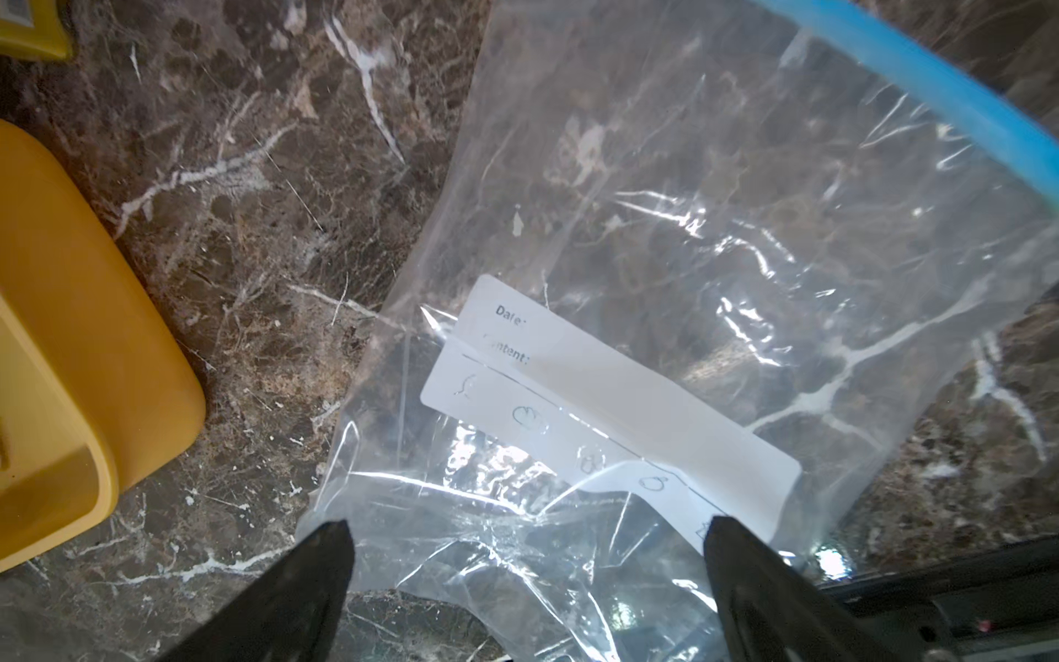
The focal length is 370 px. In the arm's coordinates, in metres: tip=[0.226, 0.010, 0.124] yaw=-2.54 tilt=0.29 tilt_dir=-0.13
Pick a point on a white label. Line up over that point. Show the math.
White label: pixel (524, 375)
Going straight down, the gripper lands at: (557, 433)
Gap right in the picture ≈ -0.016 m
Gap up in the picture ≈ 0.018 m
Picture right, in the arm's axes = (cos(yaw), sin(yaw)) = (cos(-2.54), sin(-2.54)) = (-0.824, -0.566)
Picture up, in the arm's axes = (-sin(yaw), cos(yaw)) = (0.566, -0.824)
Move = gap right × picture right + gap up × picture up = -0.016 × (-0.824, -0.566) + 0.018 × (0.566, -0.824) = (0.023, -0.006) m
Target = tip + move = (0.226, 0.010) + (0.023, -0.006) = (0.249, 0.004) m
Distance to move = √(0.023² + (-0.006)²) = 0.024 m
Already lined up (within 0.02 m)? 0.024 ≥ 0.02, so no
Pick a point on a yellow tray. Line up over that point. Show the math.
Yellow tray: pixel (101, 391)
Going straight down, the gripper lands at: (557, 433)
Gap right in the picture ≈ -0.254 m
Gap up in the picture ≈ -0.013 m, after correcting for the viewing angle (in raw pixels, the point is above the landing spot)
Picture right, in the arm's axes = (cos(yaw), sin(yaw)) = (cos(-2.54), sin(-2.54)) = (-0.824, -0.566)
Picture up, in the arm's axes = (-sin(yaw), cos(yaw)) = (0.566, -0.824)
Move = gap right × picture right + gap up × picture up = -0.254 × (-0.824, -0.566) + (-0.013) × (0.566, -0.824) = (0.202, 0.154) m
Target = tip + move = (0.226, 0.010) + (0.202, 0.154) = (0.428, 0.164) m
Distance to move = √(0.202² + 0.154²) = 0.254 m
Already lined up (within 0.02 m)? 0.254 ≥ 0.02, so no
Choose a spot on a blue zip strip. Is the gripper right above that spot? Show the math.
Blue zip strip: pixel (957, 97)
Going straight down, the gripper lands at: (557, 433)
Gap right in the picture ≈ 0.137 m
Gap up in the picture ≈ 0.115 m
Picture right, in the arm's axes = (cos(yaw), sin(yaw)) = (cos(-2.54), sin(-2.54)) = (-0.824, -0.566)
Picture up, in the arm's axes = (-sin(yaw), cos(yaw)) = (0.566, -0.824)
Move = gap right × picture right + gap up × picture up = 0.137 × (-0.824, -0.566) + 0.115 × (0.566, -0.824) = (-0.048, -0.172) m
Target = tip + move = (0.226, 0.010) + (-0.048, -0.172) = (0.178, -0.162) m
Distance to move = √((-0.048)² + (-0.172)²) = 0.179 m
Lined up (within 0.02 m)? 0.179 ≥ 0.02, so no
